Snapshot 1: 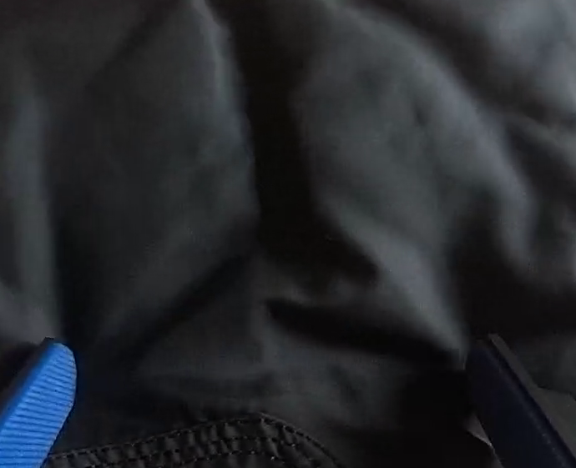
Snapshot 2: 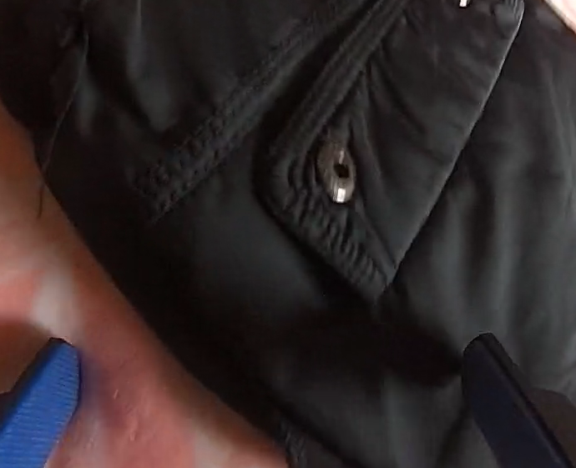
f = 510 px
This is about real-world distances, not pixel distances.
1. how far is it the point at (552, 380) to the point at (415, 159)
In the real scene, the point at (552, 380) and the point at (415, 159) are separated by 0.081 meters, point to point.
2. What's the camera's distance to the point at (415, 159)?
The estimated depth of the point at (415, 159) from the camera is 0.121 meters.
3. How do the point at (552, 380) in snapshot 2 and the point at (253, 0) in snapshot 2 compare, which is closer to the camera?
In the depth comparison of the point at (552, 380) in snapshot 2 and the point at (253, 0) in snapshot 2, the closer one is the point at (253, 0) in snapshot 2.
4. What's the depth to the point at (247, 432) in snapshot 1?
The point at (247, 432) in snapshot 1 has a depth from the camera of 0.098 meters.
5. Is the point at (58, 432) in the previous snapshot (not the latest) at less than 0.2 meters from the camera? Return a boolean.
True
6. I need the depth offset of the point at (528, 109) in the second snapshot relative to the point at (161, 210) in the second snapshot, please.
The range offset of the point at (528, 109) in the second snapshot beyond the point at (161, 210) in the second snapshot is 0.044 meters.
